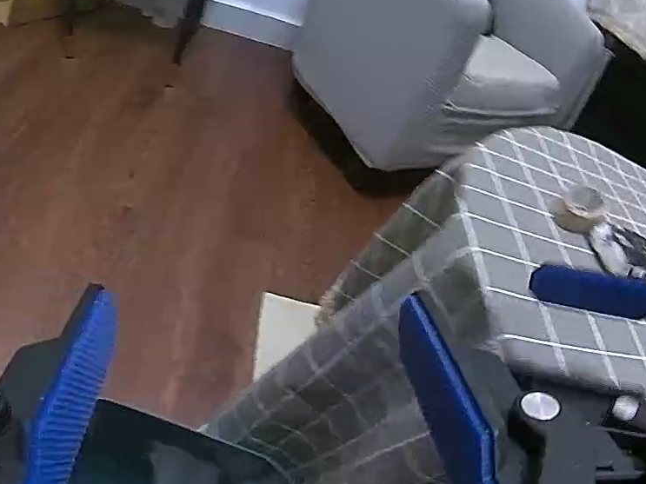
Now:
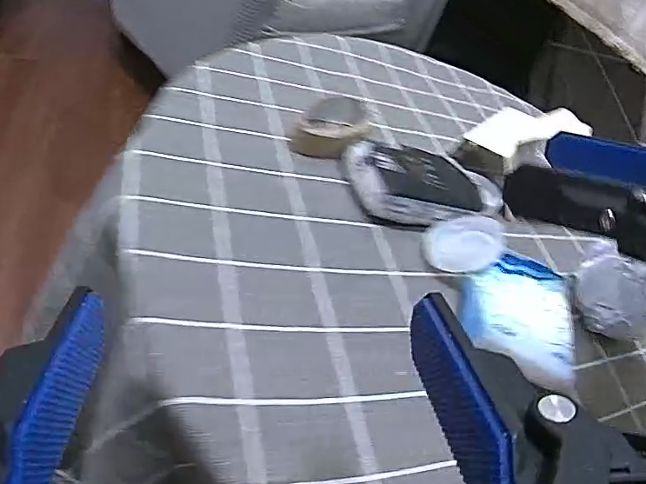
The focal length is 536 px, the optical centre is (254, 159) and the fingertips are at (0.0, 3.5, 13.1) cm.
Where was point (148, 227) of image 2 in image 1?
[491, 273]
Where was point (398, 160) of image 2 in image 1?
[629, 239]
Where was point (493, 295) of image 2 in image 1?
out of view
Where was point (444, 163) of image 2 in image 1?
out of view
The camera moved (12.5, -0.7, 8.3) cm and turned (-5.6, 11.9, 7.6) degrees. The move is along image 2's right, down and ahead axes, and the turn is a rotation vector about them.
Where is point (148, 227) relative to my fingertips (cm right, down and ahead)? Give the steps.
In image 1: (491, 273)
Lens distortion: too large to triangulate
Estimated depth ≈ 22.1 cm
Right of the camera ≈ -4.5 cm
Down from the camera ≈ 2.9 cm
From the fingertips = (right, down, depth) - fingertips = (-4.5, 2.9, 22.1) - (0.0, 3.5, 13.1) = (-4.5, -0.6, 9.0) cm
Between the fingers? no
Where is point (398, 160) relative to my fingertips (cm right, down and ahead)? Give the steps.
In image 1: (629, 239)
Lens distortion: too large to triangulate
Estimated depth ≈ 28.5 cm
Right of the camera ≈ 7.9 cm
Down from the camera ≈ 0.0 cm
From the fingertips = (right, down, depth) - fingertips = (7.9, 0.0, 28.5) - (0.0, 3.5, 13.1) = (7.9, -3.5, 15.4) cm
Between the fingers? no
